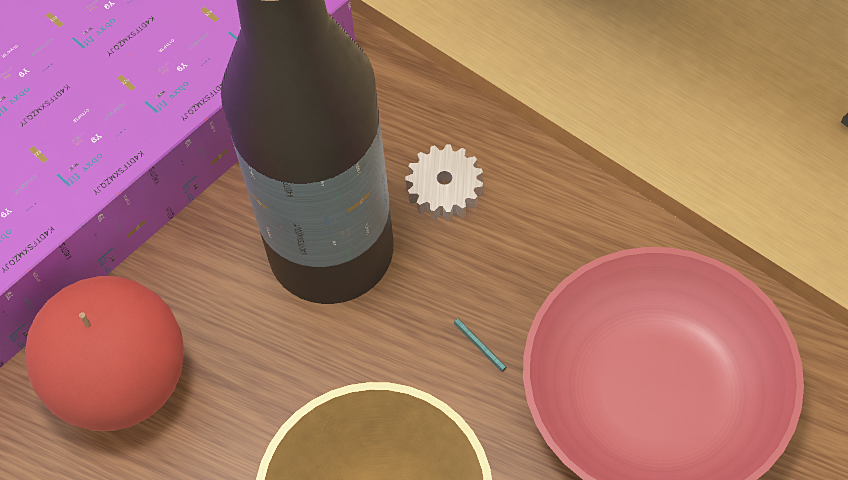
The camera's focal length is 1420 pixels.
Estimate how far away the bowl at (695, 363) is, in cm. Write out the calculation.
True size ≈ 11.9 cm
Endpoints: (523, 363), (801, 363)
Size in pixels = 801 − 523 = 278 px
Distance from the camera = focal length × true size / size in pixels = 1420 × 11.9 / 278 = 60.8 cm
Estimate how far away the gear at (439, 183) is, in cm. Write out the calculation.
True size ≈ 3.6 cm
Endpoints: (406, 183), (481, 183)
Size in pixels = 481 − 406 = 75 px
Distance from the camera = focal length × true size / size in pixels = 1420 × 3.6 / 75 = 68.2 cm
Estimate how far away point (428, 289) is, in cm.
65.9
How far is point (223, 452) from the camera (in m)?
0.627
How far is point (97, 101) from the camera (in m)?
0.651
